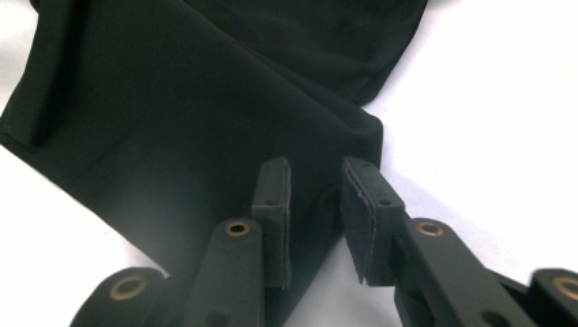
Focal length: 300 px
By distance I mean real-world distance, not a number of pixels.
point (89, 136) / point (112, 143) distance: 0.5 inches
point (344, 147) range from camera: 4.5 inches
depth of point (89, 136): 4.9 inches
further back: point (96, 250) or point (112, 143): point (112, 143)
point (255, 47) distance from lens: 5.7 inches
dist point (93, 37) to point (255, 47): 3.2 inches
far object point (303, 117) vs point (93, 37): point (93, 37)
